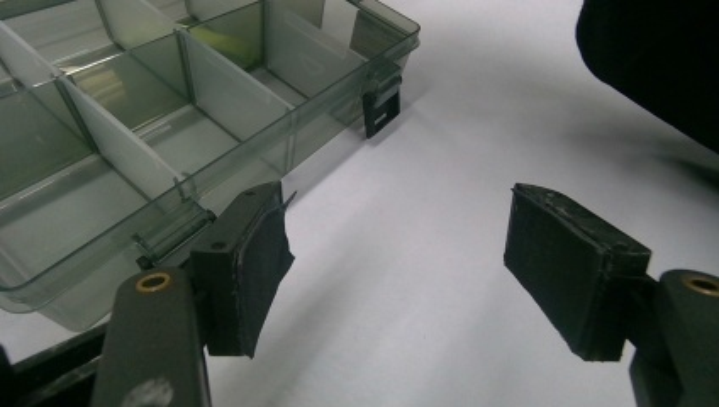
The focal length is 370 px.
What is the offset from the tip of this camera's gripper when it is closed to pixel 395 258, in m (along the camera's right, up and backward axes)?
(0.006, -0.022, -0.049)

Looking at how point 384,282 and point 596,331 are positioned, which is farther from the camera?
point 384,282

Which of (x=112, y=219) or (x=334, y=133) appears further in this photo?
(x=334, y=133)

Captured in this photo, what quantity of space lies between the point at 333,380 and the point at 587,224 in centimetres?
9.6

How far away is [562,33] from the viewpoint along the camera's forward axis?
31.5 centimetres

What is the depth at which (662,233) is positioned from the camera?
0.21 m

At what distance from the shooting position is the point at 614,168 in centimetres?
22.9

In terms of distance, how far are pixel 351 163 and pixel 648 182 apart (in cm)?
18.9

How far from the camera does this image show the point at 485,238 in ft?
0.58

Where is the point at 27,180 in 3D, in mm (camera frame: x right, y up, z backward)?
(-127, 9, -140)

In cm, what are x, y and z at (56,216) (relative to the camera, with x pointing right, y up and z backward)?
(-11.5, -0.5, -13.9)

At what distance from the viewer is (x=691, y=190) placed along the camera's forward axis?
0.23 metres

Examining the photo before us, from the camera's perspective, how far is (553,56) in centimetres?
29.0

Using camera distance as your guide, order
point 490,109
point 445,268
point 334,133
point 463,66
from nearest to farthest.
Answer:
point 445,268 → point 334,133 → point 490,109 → point 463,66

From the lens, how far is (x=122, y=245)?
0.337 ft

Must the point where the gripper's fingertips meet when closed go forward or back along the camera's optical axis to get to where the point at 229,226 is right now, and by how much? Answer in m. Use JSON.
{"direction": "back", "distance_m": 0.039}

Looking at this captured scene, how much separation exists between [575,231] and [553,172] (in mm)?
156

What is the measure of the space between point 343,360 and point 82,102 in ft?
0.42

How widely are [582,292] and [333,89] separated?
0.12 m

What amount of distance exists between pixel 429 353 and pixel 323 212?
73 millimetres

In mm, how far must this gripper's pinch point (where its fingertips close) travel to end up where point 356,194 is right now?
65

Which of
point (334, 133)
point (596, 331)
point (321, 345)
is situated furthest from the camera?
point (334, 133)

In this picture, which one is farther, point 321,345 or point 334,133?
point 334,133

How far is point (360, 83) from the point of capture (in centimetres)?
17.1

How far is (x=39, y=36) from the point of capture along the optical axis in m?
0.17

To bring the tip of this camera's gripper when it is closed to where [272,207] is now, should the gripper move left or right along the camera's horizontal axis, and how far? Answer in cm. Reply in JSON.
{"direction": "left", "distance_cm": 3.0}

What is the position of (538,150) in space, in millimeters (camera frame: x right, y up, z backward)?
(108, 33, -222)
